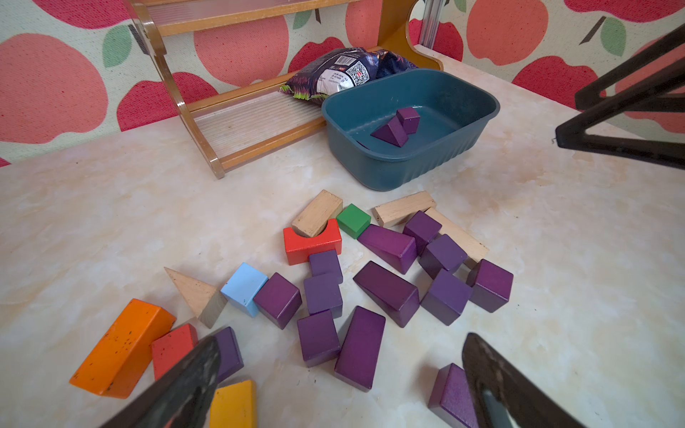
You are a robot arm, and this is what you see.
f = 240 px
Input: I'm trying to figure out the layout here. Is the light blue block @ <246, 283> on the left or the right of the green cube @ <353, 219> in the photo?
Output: Left.
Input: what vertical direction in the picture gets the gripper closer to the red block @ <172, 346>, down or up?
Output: Down.
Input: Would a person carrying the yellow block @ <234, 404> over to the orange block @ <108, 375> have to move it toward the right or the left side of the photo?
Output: Left.
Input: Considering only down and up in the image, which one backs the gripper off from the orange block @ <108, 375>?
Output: Up.
